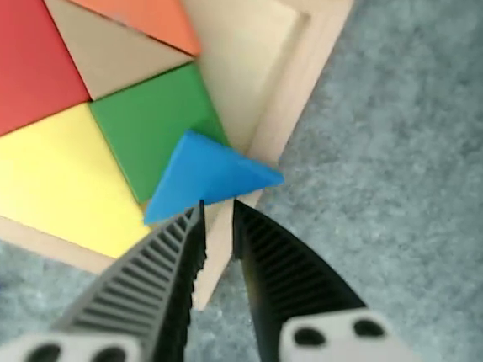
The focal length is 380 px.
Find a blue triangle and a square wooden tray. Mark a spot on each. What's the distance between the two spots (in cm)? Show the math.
Blue triangle: at (210, 173), depth ≈ 12.0 cm
Square wooden tray: at (321, 33), depth ≈ 11.2 cm
Gap across the image ≈ 5.3 cm
Depth gap = 12.0 − 11.2 = 0.8 cm
Total distance = √(gap across the image² + depth gap²) = √(5.3² + 0.8²) = 5.4 cm
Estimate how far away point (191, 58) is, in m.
0.116
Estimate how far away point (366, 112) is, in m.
0.127
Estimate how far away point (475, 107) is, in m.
0.126
